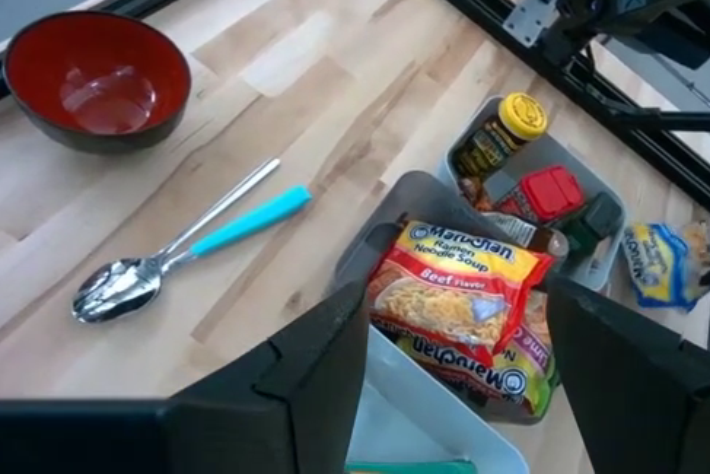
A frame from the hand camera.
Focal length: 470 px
Question: Can you tell me the distance from the gripper's fingers to the ramen packet at pixel <458, 292> in meters? A rough figure will do.
Answer: 0.27m

